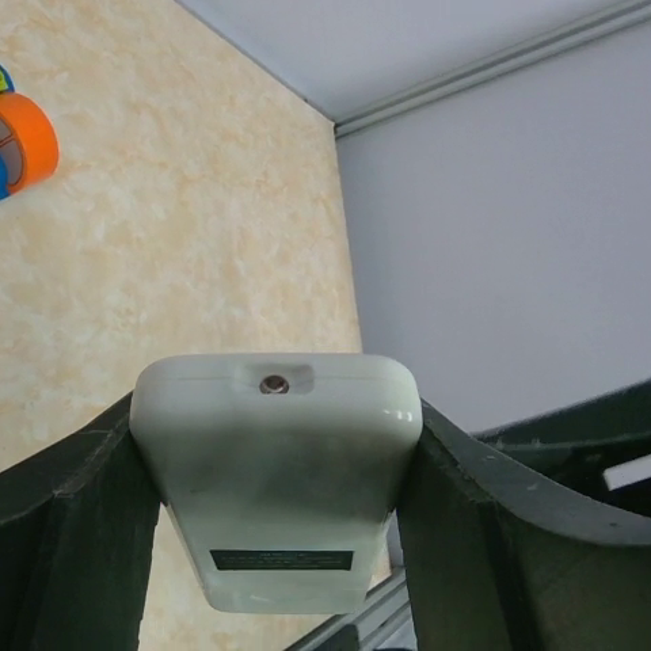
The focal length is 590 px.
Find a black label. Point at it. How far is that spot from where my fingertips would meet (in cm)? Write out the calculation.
Where the fingertips would meet: pixel (275, 402), depth ≈ 14.9 cm
Black label: pixel (231, 559), depth ≈ 15.2 cm
Ahead = object depth - fingertip depth = 15.2 - 14.9 = 0.3 cm
Right of the fingertips ≈ -1.2 cm
Down from the fingertips ≈ 4.2 cm
Straight-line distance = √(ahead² + right² + down²) = √(0.3² + (-1.2)² + 4.2²) = 4.4 cm
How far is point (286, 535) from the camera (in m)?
0.140
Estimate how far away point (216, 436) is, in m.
0.109
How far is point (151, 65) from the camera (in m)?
0.593
